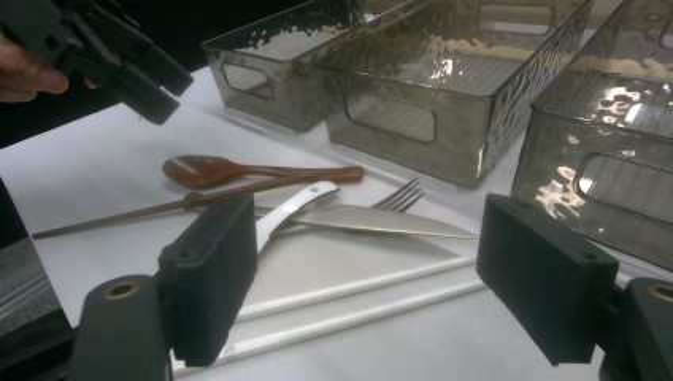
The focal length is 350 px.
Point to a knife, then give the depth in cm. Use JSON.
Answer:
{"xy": [373, 219], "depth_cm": 23.2}

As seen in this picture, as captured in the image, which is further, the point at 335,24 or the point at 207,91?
the point at 335,24

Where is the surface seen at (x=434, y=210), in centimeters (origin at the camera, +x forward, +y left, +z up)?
(25.0, -7.1, -1.4)

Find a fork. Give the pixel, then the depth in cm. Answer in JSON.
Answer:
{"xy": [400, 194], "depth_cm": 25.9}

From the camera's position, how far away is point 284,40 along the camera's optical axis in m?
0.48

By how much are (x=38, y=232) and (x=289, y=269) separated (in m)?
0.23

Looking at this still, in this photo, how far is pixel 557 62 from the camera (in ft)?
1.03

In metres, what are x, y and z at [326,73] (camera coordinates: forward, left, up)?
(0.286, 0.008, 0.097)

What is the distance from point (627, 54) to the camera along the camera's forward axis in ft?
1.15

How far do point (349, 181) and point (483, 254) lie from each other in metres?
0.19

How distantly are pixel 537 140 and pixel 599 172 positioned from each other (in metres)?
0.03

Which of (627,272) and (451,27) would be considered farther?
(451,27)

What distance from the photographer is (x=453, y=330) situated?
18.1 cm

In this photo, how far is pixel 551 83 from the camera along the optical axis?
202 mm

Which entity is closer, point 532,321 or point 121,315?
point 121,315

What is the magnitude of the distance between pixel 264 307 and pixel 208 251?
6.04 inches

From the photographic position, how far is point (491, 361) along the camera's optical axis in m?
0.17

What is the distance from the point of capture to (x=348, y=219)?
9.35 inches

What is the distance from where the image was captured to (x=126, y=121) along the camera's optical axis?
0.44 metres
